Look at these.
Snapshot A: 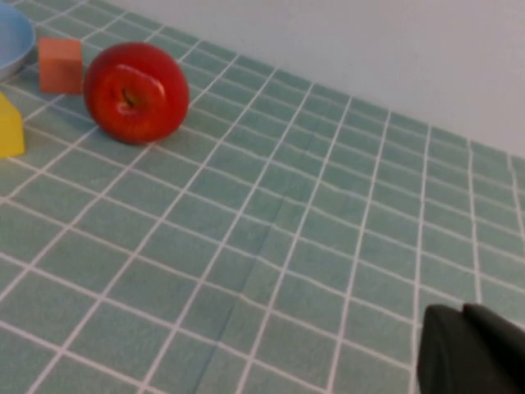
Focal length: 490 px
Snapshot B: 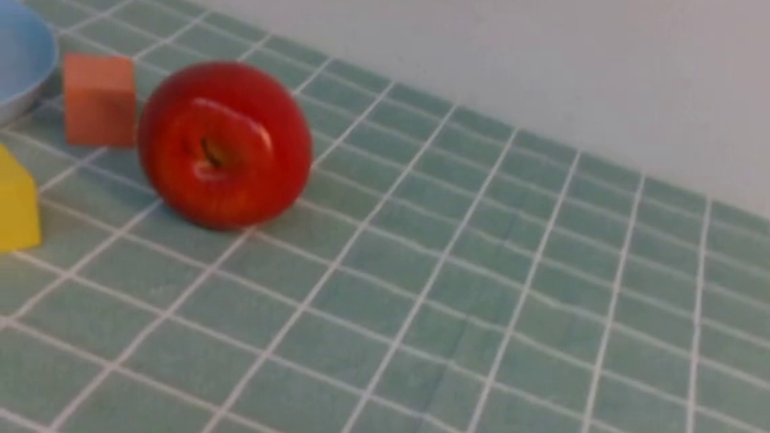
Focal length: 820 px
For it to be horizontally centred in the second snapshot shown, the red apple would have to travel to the right.
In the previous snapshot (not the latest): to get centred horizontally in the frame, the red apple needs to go right.
